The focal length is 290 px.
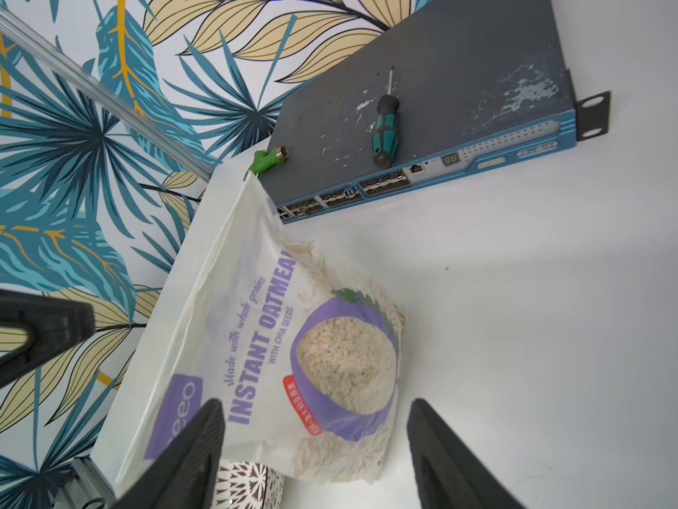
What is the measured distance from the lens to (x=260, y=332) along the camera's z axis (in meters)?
0.159

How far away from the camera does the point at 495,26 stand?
1.094 feet

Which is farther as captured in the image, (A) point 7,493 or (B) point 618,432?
(A) point 7,493

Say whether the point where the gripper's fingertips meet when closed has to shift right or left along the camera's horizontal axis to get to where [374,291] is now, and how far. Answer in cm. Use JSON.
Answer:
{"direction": "right", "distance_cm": 3.5}

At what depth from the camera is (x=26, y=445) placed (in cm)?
51.2

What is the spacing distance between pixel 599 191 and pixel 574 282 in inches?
3.00

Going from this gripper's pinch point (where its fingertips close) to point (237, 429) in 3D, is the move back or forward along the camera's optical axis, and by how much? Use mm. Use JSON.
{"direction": "forward", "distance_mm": 51}

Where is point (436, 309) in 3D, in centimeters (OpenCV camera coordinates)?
(9.1, 4.8, 28.0)

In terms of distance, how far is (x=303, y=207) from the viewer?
0.436m

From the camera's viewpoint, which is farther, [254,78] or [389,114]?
[254,78]

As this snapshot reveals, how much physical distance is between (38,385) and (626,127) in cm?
96.0

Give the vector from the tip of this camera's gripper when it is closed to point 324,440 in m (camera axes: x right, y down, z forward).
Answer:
(-0.002, 0.060, 0.086)

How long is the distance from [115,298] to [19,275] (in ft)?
0.580

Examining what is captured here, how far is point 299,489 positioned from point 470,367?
0.194 meters

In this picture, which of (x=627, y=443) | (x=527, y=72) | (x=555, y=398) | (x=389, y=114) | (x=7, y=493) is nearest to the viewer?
(x=627, y=443)

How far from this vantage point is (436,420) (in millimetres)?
85

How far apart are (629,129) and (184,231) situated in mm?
897

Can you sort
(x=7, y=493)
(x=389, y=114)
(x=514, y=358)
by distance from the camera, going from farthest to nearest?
(x=7, y=493) > (x=389, y=114) > (x=514, y=358)

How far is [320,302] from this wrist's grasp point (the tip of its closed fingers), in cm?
9.0

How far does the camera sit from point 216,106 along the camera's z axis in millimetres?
666

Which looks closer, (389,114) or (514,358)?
(514,358)

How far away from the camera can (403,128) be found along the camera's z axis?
0.349m

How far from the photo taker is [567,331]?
0.726ft

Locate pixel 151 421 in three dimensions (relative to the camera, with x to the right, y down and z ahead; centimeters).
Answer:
(-7.9, 6.5, 11.4)

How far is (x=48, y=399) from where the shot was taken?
54.3 centimetres

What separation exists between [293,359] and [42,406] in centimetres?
72.4

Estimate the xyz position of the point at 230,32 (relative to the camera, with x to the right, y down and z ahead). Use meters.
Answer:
(-0.207, -0.395, 0.522)
